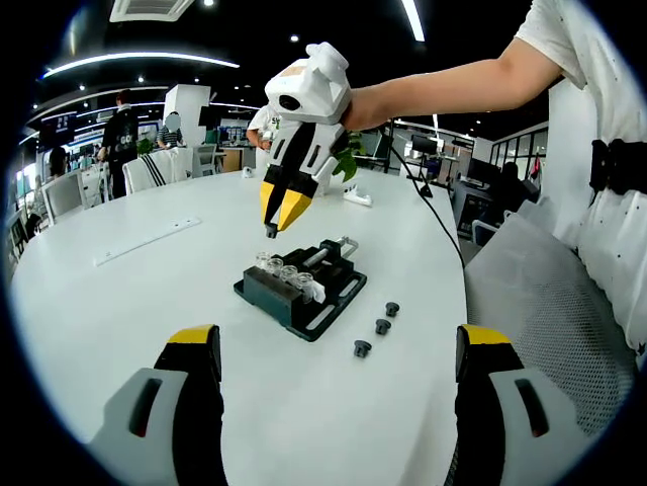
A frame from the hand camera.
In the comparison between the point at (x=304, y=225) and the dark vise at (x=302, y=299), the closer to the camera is the dark vise at (x=302, y=299).
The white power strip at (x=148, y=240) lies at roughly 36.5 cm from the camera.
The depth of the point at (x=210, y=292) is 27.5 cm.
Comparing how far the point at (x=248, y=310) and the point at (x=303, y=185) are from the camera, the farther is the point at (x=248, y=310).
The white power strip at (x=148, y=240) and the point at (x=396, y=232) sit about 66.2 cm from each other.
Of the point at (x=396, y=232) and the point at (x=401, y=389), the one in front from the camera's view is the point at (x=401, y=389).
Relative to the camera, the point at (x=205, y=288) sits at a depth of 27.9 cm.
